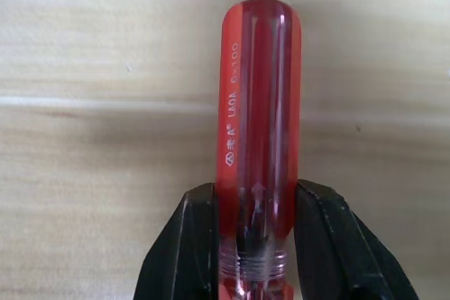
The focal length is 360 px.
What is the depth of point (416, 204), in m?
0.121
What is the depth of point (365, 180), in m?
0.120
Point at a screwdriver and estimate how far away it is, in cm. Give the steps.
Position in the image: (260, 71)
Edges: (215, 182), (295, 185)
Size in pixels = √((295 − 215)² + (185 − 182)²) = 80 px
True size ≈ 2.2 cm
Depth = focal length × true size / size in pixels = 360 × 2.2 / 80 = 9.9 cm
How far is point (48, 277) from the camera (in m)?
0.112
